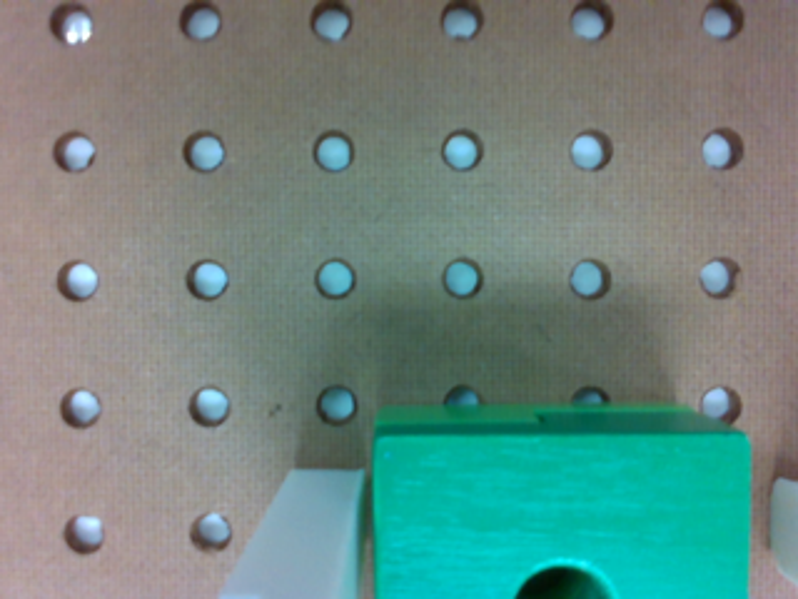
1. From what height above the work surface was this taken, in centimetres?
15.1
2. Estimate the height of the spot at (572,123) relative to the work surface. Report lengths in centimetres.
0.0
